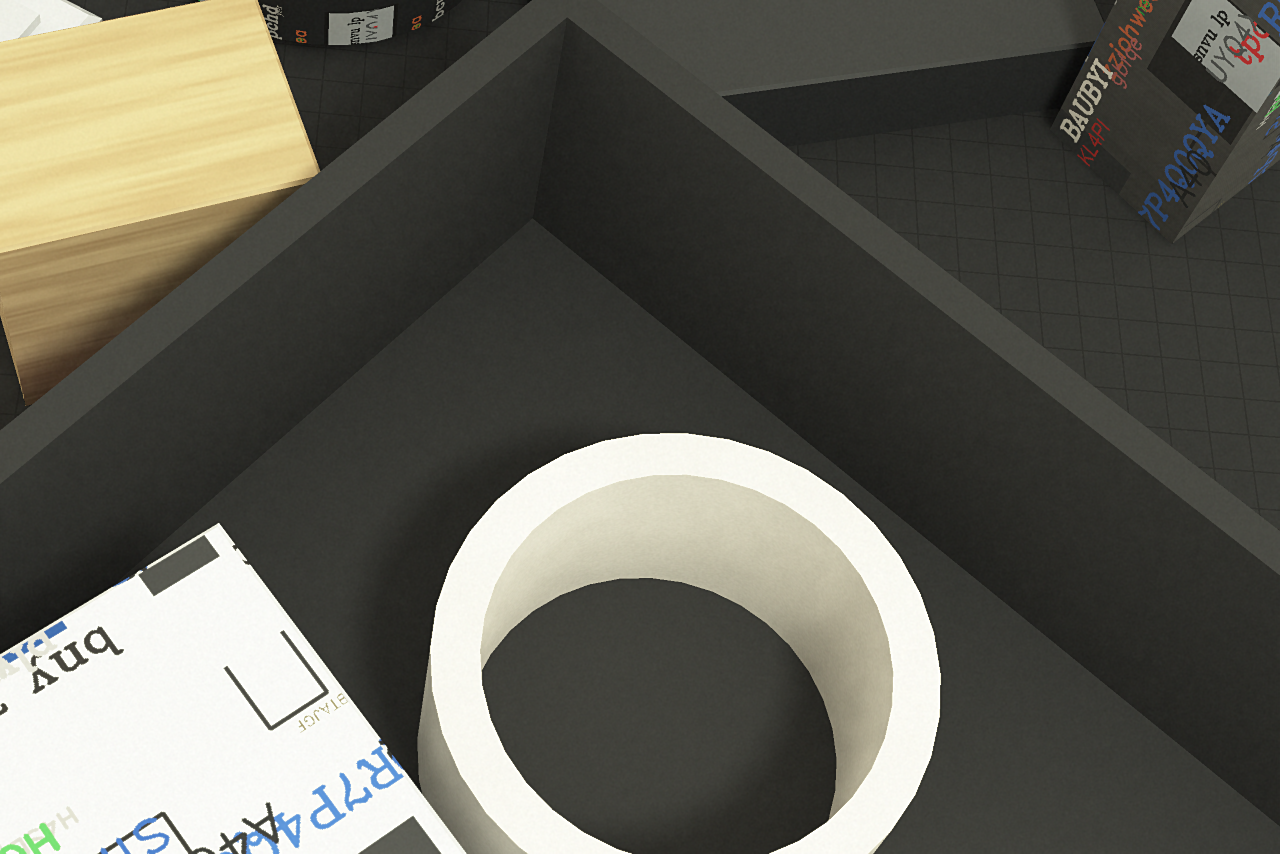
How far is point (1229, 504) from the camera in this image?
39.9 centimetres

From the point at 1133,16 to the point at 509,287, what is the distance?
0.497 ft

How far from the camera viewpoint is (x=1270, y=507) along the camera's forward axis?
0.49 metres

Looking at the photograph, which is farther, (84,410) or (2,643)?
(2,643)

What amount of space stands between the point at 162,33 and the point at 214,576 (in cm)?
13.0

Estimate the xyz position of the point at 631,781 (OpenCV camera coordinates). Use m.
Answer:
(-0.002, 0.071, 0.434)

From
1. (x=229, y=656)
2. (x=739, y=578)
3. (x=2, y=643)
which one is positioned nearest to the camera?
(x=229, y=656)

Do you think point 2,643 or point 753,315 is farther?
point 753,315

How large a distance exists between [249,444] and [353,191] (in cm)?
6.9

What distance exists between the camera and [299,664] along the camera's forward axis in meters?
0.35

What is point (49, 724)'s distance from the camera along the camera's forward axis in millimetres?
343

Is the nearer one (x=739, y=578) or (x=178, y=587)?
(x=178, y=587)

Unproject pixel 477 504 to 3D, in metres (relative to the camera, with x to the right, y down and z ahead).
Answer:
(-0.034, 0.016, 0.458)

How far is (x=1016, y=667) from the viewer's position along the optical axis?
45.7 centimetres

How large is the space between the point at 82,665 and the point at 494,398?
142mm

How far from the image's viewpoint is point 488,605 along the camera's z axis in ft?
1.30

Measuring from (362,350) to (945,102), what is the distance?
0.508 ft

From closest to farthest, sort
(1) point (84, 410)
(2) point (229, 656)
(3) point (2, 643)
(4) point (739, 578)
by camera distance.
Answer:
(2) point (229, 656) → (1) point (84, 410) → (3) point (2, 643) → (4) point (739, 578)

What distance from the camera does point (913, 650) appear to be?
1.321 ft

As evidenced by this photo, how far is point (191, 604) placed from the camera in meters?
0.36

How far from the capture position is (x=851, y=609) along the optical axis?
41.8 cm

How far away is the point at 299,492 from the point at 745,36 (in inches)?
5.79

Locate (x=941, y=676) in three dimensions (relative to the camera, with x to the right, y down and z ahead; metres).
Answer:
(0.063, 0.052, 0.454)
